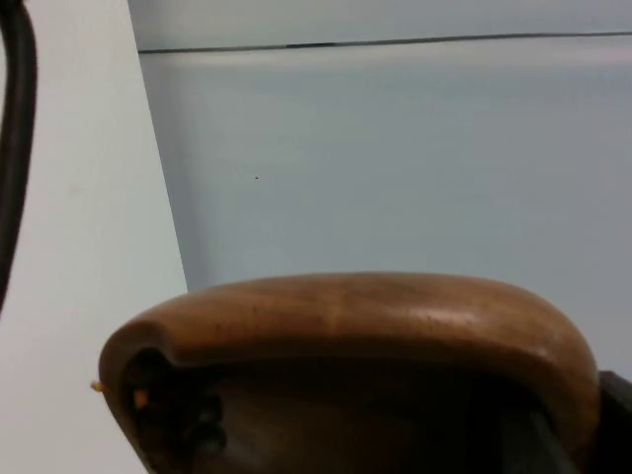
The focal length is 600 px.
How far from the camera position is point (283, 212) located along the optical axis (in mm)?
541

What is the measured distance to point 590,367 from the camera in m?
0.108

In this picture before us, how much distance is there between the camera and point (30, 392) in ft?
1.366

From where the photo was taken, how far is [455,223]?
0.481m

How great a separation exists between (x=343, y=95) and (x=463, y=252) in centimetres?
15.8

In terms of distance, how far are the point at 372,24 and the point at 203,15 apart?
142 millimetres

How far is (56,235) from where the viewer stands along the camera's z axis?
428mm

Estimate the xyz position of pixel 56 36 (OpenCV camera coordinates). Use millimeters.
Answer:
(-176, -149, 414)

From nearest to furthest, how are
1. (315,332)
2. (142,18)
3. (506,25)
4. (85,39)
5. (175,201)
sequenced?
(315,332)
(506,25)
(85,39)
(142,18)
(175,201)

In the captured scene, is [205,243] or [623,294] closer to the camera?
[623,294]

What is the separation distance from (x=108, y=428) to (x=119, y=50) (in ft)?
0.996

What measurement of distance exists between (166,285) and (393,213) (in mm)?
222

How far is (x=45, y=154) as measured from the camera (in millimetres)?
413

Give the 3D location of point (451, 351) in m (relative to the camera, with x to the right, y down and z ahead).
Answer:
(0.024, 0.017, 0.104)

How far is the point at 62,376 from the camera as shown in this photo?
0.444 meters

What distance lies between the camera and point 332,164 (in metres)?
0.499

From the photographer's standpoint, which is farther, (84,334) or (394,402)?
(84,334)
